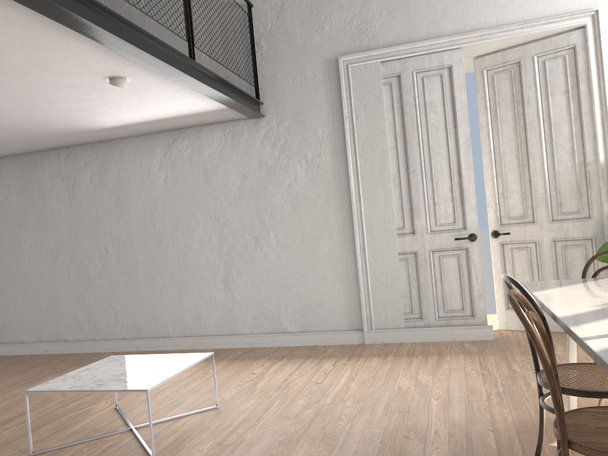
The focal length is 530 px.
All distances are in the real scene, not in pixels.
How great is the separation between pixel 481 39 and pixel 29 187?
17.7 ft

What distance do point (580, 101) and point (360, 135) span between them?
2041 millimetres

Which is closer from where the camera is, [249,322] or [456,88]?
[456,88]

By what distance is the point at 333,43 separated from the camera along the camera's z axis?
5384mm

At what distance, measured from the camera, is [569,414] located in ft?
6.21

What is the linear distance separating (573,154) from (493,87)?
1036mm

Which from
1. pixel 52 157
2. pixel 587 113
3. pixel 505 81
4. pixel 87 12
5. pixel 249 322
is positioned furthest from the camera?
pixel 52 157

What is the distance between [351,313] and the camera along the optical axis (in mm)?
5411

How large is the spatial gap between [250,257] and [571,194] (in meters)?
3.24

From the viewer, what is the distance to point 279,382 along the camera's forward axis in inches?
168

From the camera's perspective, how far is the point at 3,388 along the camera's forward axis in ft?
16.1

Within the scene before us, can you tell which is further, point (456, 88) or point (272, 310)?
point (272, 310)

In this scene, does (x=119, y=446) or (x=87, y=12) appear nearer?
(x=87, y=12)

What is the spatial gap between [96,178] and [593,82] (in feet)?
17.4

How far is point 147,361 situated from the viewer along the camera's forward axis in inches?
144

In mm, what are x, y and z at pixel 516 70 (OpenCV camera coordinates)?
(2090, -1597, 5183)

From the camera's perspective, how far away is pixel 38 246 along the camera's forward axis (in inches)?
254

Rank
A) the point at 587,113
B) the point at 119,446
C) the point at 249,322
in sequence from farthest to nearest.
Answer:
1. the point at 249,322
2. the point at 587,113
3. the point at 119,446

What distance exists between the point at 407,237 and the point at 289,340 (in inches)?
64.8

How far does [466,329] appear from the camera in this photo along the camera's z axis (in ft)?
16.7

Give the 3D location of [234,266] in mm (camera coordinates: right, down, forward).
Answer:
(-762, 368, 5747)

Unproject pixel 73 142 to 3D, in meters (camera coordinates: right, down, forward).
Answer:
(-2.64, -1.04, 6.04)

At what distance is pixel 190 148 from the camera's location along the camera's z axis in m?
5.85
